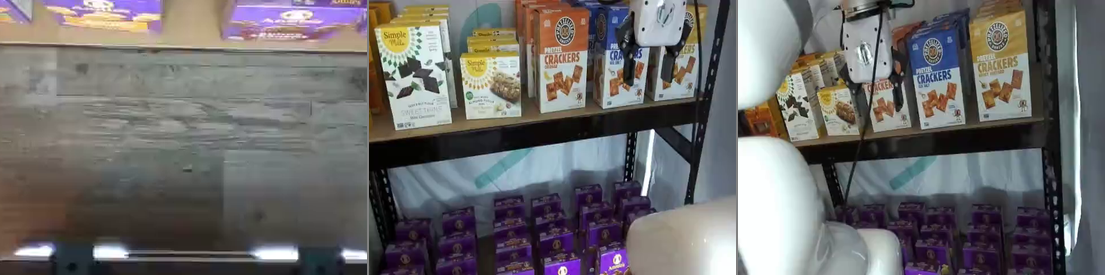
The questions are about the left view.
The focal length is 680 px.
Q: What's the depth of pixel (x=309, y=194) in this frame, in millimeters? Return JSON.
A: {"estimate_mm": 1006}
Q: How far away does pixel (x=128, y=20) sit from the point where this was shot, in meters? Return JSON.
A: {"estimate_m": 0.85}
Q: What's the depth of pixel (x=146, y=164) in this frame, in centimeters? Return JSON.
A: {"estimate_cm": 100}
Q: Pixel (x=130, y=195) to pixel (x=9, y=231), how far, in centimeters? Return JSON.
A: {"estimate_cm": 19}
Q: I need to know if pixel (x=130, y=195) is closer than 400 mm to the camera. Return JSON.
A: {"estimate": false}
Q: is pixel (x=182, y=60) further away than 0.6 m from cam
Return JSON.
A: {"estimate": true}
